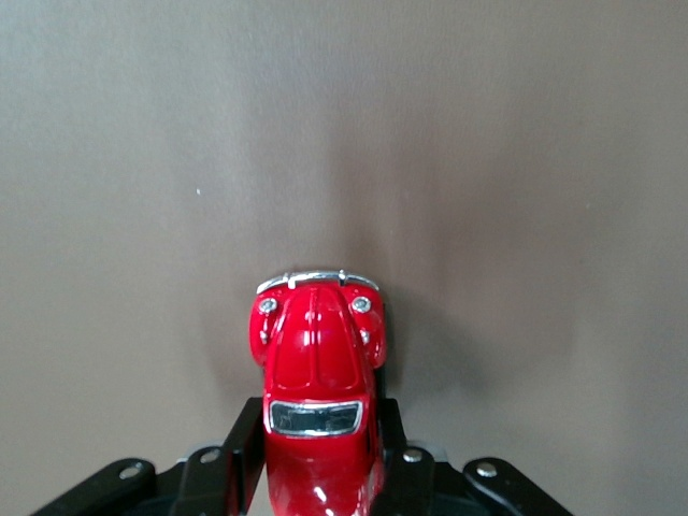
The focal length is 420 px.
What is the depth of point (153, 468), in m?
0.112
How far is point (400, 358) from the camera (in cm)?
16.4
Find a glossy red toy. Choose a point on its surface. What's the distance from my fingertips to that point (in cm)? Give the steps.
Where the fingertips would meet: pixel (321, 420), depth ≈ 16.4 cm
Glossy red toy: pixel (316, 328), depth ≈ 12.7 cm
Ahead = object depth − fingertip depth = 12.7 − 16.4 = -3.7 cm
Right of the fingertips ≈ 0.1 cm
Down from the fingertips ≈ -4.2 cm
Total distance = √(ahead² + right² + down²) = √((-3.7)² + 0.1² + (-4.2)²) = 5.6 cm
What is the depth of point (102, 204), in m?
0.147
